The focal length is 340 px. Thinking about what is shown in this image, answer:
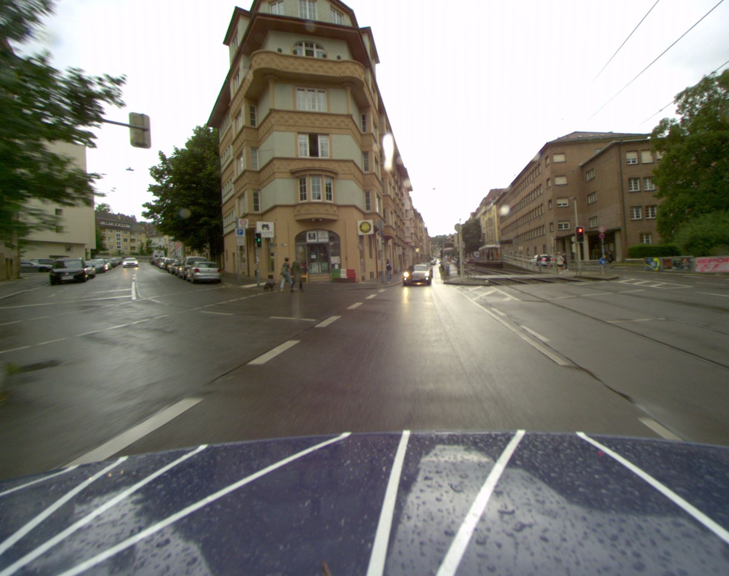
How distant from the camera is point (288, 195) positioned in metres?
22.8

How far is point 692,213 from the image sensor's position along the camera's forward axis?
2214 cm

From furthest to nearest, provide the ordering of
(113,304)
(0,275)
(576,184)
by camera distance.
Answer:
(576,184) > (0,275) > (113,304)

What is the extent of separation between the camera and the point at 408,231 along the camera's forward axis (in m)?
61.4

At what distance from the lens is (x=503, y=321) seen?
27.6 feet

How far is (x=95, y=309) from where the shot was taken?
13.8 meters

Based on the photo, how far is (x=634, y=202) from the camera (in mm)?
35576

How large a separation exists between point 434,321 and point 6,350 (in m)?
9.23

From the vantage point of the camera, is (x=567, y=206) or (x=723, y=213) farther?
(x=567, y=206)

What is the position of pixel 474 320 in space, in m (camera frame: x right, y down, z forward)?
(2.90, 0.84, 8.60)

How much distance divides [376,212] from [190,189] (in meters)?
22.3

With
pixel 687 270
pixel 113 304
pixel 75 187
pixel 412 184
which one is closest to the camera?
pixel 75 187

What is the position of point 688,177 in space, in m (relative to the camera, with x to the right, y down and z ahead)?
(25.03, -8.47, 22.50)

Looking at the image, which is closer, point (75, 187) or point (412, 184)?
point (75, 187)

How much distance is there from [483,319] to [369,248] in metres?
20.1

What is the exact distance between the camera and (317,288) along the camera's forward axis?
19069 mm

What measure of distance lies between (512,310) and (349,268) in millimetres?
14995

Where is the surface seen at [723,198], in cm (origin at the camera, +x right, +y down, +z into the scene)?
(2550, -627, 2052)

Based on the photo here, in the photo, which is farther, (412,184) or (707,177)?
(412,184)

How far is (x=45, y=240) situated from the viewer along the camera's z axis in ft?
16.1

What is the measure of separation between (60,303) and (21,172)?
13.8 meters

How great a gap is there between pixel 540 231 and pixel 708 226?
35240 millimetres

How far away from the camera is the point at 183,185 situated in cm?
3687
